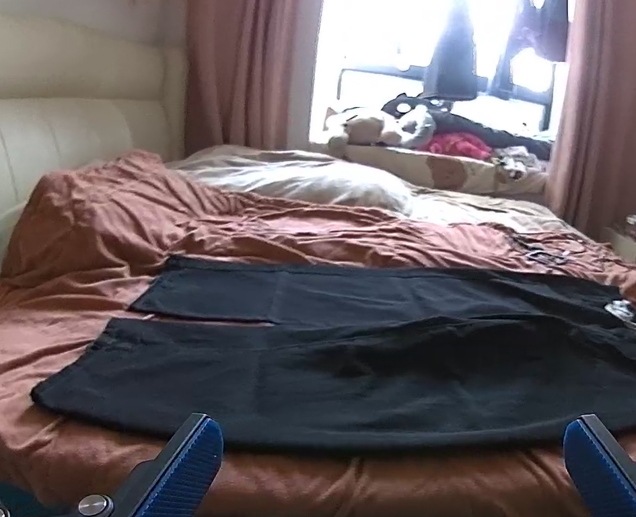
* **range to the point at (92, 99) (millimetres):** 1212
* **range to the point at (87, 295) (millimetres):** 619
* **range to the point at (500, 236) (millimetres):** 1085
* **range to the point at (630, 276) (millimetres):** 773
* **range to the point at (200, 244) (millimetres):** 880
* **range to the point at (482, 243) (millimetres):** 1035
